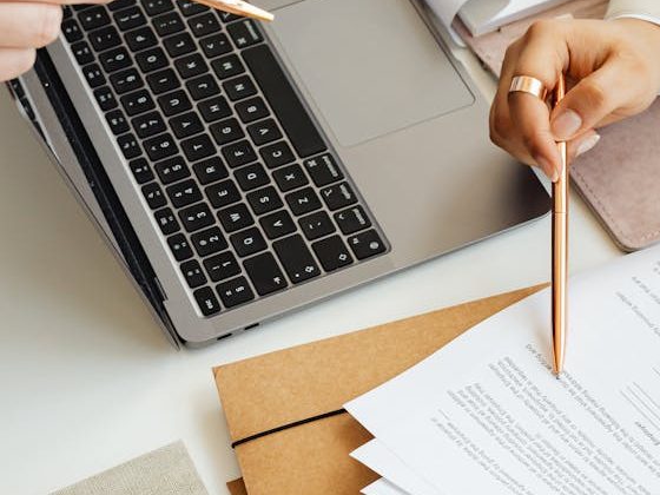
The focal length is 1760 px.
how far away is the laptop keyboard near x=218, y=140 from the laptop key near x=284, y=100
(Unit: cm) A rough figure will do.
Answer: 5 cm
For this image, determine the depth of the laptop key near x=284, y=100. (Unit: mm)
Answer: 1119 mm
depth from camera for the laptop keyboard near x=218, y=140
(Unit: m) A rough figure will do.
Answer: 1.10 m
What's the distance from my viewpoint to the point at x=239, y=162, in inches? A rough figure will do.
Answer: 43 in
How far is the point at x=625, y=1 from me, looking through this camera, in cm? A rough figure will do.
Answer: 115 cm
